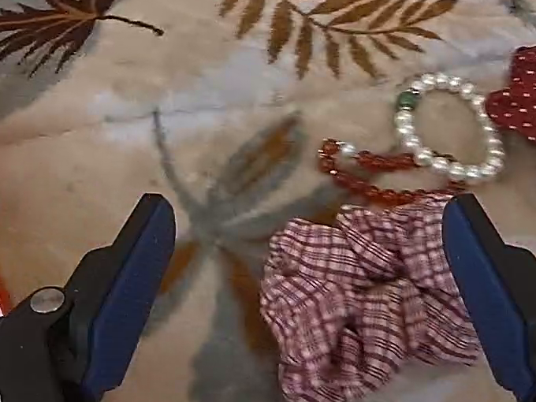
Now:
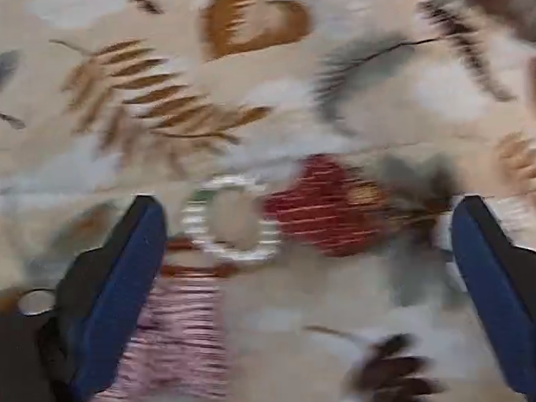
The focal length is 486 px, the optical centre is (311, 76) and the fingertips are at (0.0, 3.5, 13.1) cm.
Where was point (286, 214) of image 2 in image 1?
[513, 116]
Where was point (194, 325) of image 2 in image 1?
[443, 267]
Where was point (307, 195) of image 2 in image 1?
[533, 92]
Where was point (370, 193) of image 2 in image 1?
out of view
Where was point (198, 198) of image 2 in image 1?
[403, 103]
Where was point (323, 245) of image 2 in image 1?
out of view
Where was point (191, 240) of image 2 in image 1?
[413, 155]
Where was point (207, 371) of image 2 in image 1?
[462, 327]
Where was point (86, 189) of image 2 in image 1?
[258, 102]
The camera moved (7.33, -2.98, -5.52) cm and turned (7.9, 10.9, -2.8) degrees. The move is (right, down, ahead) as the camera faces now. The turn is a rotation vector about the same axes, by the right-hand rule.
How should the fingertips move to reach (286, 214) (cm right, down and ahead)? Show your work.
Match in image 1: (513, 116)
Lens distortion: too large to triangulate
Depth ≈ 29.3 cm
Right of the camera ≈ -1.5 cm
Down from the camera ≈ 8.6 cm
From the fingertips = (right, down, depth) − fingertips = (-1.5, 8.6, 29.3) − (0.0, 3.5, 13.1) = (-1.5, 5.1, 16.2) cm
Between the fingers? no
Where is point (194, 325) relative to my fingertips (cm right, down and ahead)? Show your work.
Match in image 1: (443, 267)
Lens distortion: too large to triangulate
Depth ≈ 21.8 cm
Right of the camera ≈ -5.9 cm
Down from the camera ≈ 12.6 cm
From the fingertips = (right, down, depth) − fingertips = (-5.9, 12.6, 21.8) − (0.0, 3.5, 13.1) = (-5.9, 9.1, 8.7) cm
Between the fingers? no
